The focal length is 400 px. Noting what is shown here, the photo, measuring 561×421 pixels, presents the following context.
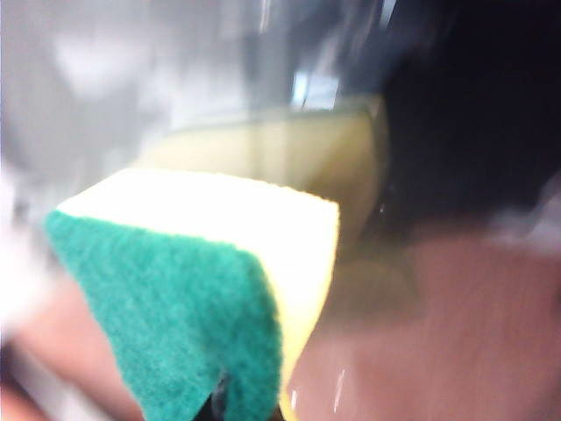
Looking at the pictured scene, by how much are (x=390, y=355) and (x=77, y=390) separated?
33.3 cm

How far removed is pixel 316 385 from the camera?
0.42 meters

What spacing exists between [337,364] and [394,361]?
64 mm

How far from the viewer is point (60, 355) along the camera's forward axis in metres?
0.44

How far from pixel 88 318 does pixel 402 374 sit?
36.3 cm

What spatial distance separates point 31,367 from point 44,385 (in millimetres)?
30

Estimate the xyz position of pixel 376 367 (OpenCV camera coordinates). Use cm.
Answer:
(9.8, 17.0, 43.2)

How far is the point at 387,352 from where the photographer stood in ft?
1.46

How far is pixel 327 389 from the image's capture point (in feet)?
1.35

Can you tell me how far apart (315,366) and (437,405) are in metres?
0.13

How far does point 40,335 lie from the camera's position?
45.7cm

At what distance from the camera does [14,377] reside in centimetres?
42.0

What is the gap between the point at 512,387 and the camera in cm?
41.7

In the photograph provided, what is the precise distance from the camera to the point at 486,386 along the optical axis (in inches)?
16.43

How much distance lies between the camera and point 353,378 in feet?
1.39

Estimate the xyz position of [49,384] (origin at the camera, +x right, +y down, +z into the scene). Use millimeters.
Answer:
(-246, 183, 417)

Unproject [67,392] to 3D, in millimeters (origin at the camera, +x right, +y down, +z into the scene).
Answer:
(-224, 189, 411)

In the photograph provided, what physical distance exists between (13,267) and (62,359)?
0.550 ft
